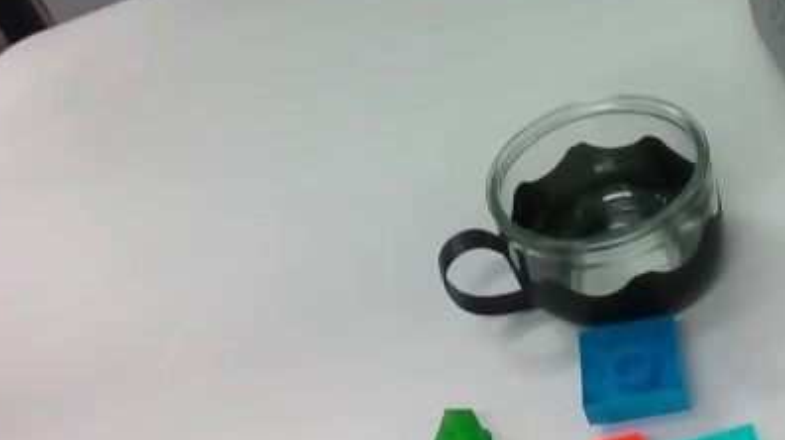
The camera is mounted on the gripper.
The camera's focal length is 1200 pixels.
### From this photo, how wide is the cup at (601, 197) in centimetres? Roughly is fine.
9 centimeters

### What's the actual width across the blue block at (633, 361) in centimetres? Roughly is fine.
3 centimeters

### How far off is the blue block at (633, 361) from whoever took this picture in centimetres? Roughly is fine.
37 centimeters

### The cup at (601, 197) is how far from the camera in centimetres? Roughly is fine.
43 centimeters

